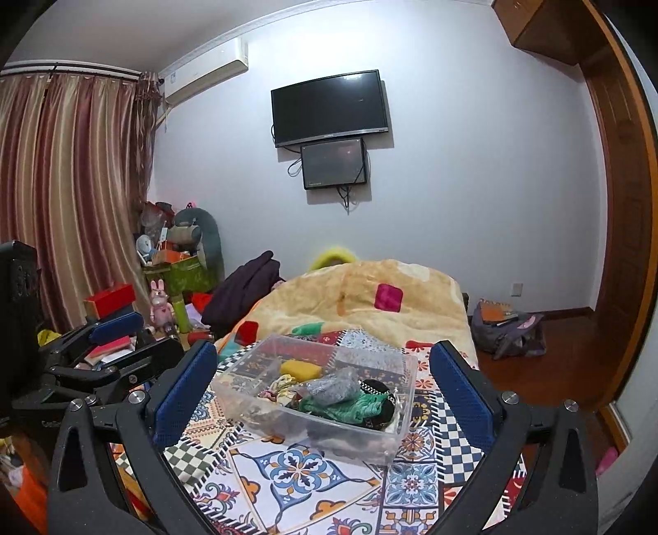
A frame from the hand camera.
Point [433, 259] is at a depth of 4.9 feet.
Of point [459, 222] and point [110, 297], the one in front from the camera's view is point [110, 297].
From the lens, point [172, 161] is about 6.0 feet away.
Point [433, 129] sits 4.2 feet from the camera.
Out of point [391, 168] and point [121, 391], closest to the camera is point [121, 391].
